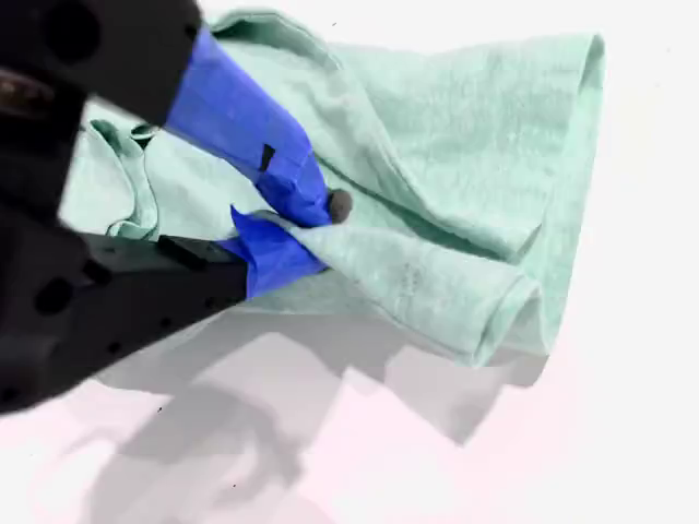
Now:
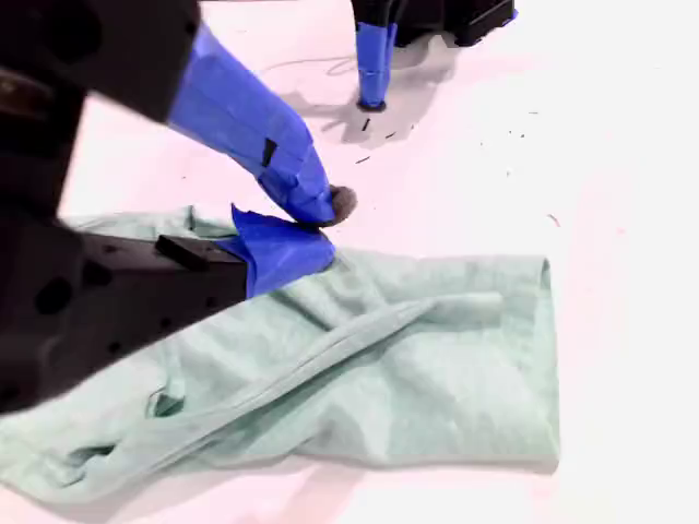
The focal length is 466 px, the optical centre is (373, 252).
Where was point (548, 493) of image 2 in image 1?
[526, 385]
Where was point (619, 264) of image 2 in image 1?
[676, 126]
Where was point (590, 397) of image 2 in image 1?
[596, 289]
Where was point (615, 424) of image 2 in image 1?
[619, 319]
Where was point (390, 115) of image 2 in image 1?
out of view
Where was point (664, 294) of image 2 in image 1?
out of view
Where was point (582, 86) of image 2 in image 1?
out of view
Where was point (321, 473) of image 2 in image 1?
[295, 349]
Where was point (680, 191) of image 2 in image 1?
out of view
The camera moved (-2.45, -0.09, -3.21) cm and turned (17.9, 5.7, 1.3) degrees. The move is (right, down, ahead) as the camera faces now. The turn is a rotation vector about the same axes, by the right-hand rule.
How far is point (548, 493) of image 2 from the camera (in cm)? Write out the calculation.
In image 1: (526, 385)
Lens distortion: too large to triangulate
Depth by eye ≈ 16.6 cm
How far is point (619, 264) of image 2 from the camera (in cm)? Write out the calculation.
In image 1: (676, 126)
Lens distortion: too large to triangulate
Depth by eye ≈ 21.5 cm
